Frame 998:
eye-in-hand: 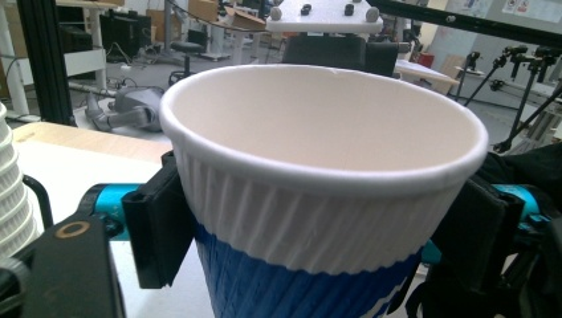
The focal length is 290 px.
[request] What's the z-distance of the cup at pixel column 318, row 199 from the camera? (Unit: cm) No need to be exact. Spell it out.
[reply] Five centimetres
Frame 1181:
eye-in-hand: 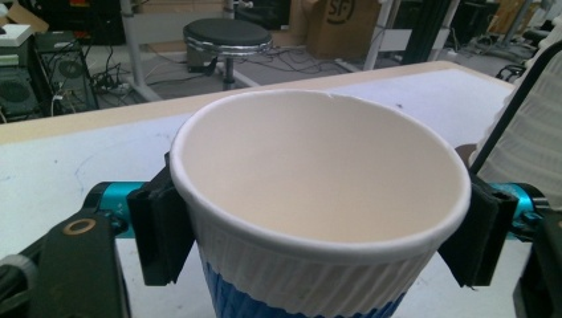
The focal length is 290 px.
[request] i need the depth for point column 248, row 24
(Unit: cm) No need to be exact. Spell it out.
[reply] One hundred eleven centimetres
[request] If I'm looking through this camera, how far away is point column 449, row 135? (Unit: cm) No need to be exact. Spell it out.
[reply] Thirty-two centimetres
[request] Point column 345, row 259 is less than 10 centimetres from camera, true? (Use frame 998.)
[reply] Yes
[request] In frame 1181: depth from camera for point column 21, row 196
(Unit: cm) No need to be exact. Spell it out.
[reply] Nineteen centimetres
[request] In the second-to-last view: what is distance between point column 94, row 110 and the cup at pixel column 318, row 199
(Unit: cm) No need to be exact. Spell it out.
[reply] Two hundred nineteen centimetres
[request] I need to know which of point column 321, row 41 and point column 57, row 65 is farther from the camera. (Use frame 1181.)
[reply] Point column 321, row 41
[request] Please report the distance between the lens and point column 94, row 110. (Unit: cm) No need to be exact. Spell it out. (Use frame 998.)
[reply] One hundred eighty-five centimetres
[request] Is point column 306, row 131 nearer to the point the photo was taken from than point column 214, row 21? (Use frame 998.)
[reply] Yes
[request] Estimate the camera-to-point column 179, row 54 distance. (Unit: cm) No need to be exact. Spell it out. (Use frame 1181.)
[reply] Two hundred twenty-three centimetres
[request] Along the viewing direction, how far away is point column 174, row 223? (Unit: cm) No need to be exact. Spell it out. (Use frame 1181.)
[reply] Eight centimetres
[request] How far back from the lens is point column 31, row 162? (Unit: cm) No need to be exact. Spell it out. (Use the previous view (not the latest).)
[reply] Forty-four centimetres
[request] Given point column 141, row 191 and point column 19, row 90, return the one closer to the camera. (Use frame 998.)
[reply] Point column 141, row 191
